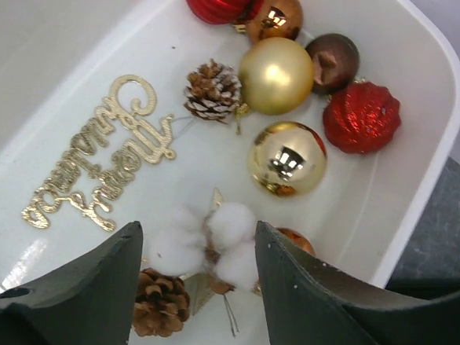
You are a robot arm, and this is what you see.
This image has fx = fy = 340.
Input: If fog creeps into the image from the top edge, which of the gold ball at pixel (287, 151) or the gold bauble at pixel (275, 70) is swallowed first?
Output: The gold bauble
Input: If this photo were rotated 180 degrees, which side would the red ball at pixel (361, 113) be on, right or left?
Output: Left
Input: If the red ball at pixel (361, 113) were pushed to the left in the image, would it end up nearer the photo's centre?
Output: Yes
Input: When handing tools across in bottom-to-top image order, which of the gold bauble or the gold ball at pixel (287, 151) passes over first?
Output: The gold ball
